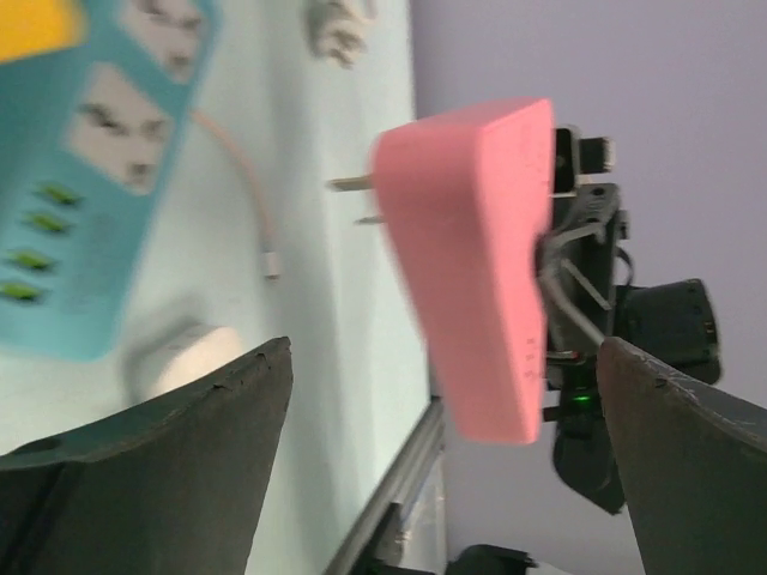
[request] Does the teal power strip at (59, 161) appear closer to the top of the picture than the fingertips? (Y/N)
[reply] Y
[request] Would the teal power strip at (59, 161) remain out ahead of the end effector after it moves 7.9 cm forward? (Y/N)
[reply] N
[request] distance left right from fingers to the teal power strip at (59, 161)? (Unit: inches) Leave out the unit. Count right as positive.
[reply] -4.6
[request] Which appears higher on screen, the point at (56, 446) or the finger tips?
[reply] the finger tips
